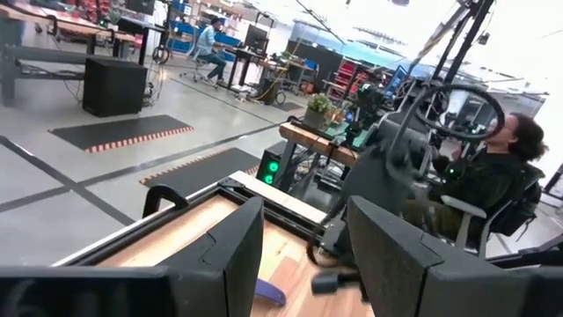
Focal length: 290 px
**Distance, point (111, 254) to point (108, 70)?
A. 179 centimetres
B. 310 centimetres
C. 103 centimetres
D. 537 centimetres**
B

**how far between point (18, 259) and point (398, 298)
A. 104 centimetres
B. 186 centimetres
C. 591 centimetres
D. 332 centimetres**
B

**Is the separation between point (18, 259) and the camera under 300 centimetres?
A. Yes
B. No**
A

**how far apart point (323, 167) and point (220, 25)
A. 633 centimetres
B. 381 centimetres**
B

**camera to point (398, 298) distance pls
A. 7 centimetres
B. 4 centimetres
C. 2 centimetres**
A

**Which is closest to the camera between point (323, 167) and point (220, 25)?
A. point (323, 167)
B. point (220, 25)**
A

